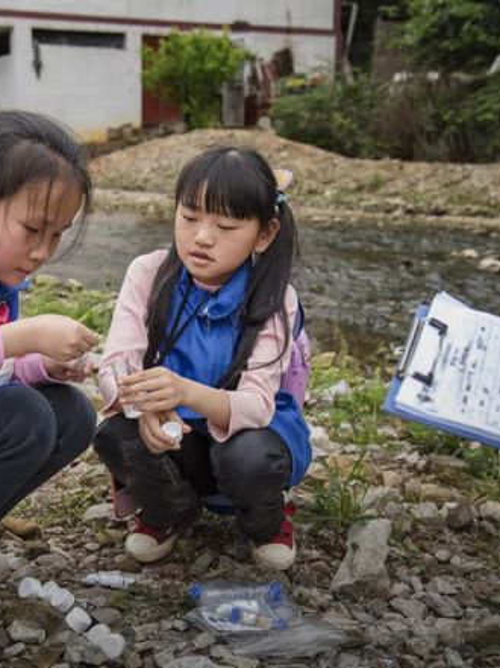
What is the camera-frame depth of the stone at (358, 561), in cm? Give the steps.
Edge pixels: (364, 520), (364, 595)
True span across the view ≈ 17.7 cm
Apparent span = 595 − 520 = 75 px
Focal length ≈ 880 px
Depth = focal length × true span / apparent span = 880 × 17.7 / 75 = 207.7 cm
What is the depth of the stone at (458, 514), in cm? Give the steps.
Edge pixels: (444, 516), (475, 516)
True span across the view ≈ 8.4 cm
Apparent span = 475 − 444 = 31 px
Depth = focal length × true span / apparent span = 880 × 8.4 / 31 = 238.5 cm
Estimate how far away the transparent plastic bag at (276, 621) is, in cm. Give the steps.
Edge pixels: (192, 624), (333, 624)
True span across the view ≈ 29.9 cm
Apparent span = 333 − 192 = 141 px
Depth = focal length × true span / apparent span = 880 × 29.9 / 141 = 186.6 cm
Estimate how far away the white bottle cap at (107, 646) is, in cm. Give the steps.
Edge pixels: (93, 643), (125, 643)
True span across the view ≈ 6.4 cm
Apparent span = 125 − 93 = 32 px
Depth = focal length × true span / apparent span = 880 × 6.4 / 32 = 176.0 cm
